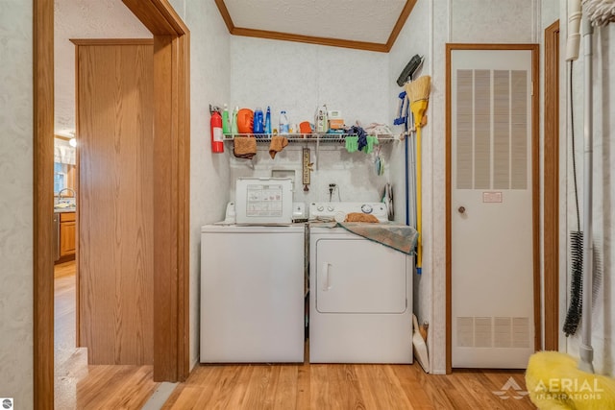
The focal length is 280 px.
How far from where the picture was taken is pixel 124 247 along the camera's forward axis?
6.33 ft

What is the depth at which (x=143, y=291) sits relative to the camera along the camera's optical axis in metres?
1.92

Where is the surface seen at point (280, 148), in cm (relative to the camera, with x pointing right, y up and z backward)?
(-23, 47, -235)

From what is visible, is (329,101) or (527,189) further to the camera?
(329,101)

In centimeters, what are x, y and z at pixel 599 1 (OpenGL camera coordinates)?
(94, 66, -91)

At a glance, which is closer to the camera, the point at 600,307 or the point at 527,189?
the point at 600,307

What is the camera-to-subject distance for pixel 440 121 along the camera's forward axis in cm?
181

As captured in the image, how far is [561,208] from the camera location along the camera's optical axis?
4.17ft

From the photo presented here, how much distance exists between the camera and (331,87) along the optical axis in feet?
9.07

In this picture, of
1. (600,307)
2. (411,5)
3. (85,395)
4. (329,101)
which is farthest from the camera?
(329,101)

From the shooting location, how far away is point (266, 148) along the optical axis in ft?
8.83

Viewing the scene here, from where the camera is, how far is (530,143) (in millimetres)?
1791

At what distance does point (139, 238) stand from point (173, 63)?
1.15 meters

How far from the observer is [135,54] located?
6.36 feet

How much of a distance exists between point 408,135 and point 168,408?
232cm

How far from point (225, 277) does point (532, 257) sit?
6.51 ft

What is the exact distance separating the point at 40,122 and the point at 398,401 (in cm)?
197

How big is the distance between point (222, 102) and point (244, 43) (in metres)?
0.71

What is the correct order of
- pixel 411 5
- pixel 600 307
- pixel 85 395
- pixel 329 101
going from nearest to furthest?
pixel 600 307, pixel 85 395, pixel 411 5, pixel 329 101

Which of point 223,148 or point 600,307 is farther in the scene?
point 223,148

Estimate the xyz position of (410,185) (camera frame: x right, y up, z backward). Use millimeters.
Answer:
(789, 147, -2162)

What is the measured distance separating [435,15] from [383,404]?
2334mm

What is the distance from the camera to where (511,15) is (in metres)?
1.80
